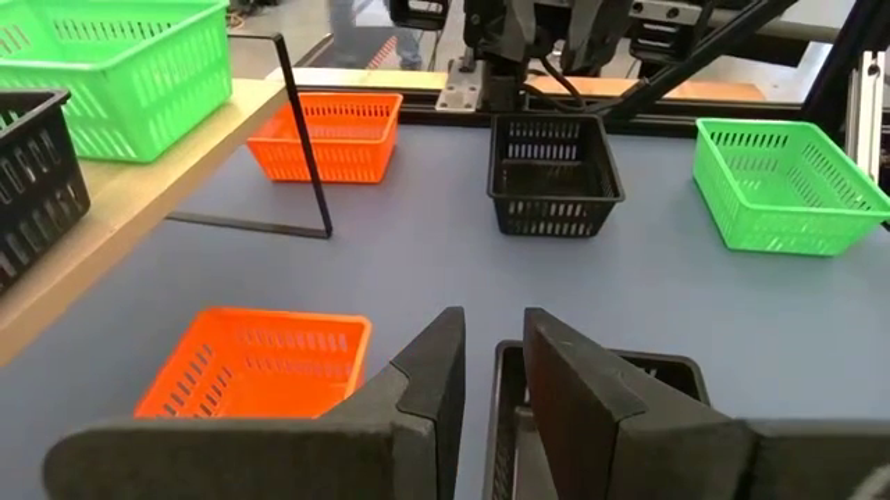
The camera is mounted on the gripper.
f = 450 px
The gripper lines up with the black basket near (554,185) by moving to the right.
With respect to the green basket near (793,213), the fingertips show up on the left side of the frame.
